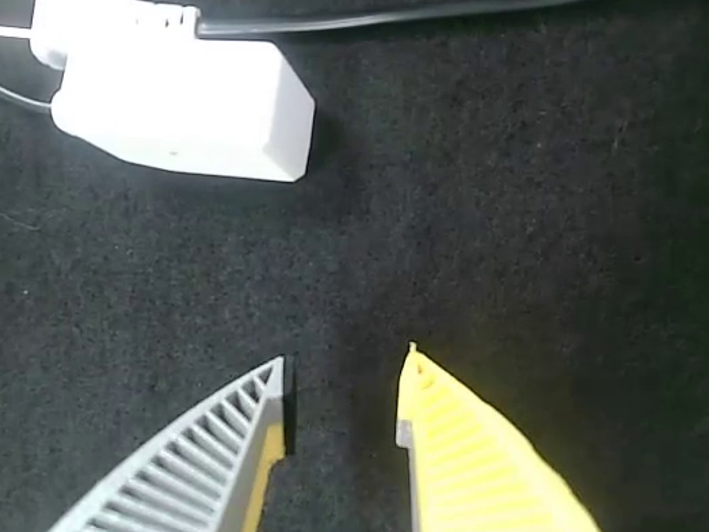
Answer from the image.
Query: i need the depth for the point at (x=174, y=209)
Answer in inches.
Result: 8.1 inches
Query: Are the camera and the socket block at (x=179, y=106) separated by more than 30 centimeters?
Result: no
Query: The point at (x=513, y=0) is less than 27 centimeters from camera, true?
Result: yes
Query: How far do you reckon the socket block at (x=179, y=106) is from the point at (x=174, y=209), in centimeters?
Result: 5.0 centimeters
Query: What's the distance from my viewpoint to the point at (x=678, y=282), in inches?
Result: 6.5 inches
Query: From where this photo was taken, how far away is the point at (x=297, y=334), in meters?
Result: 0.189 meters
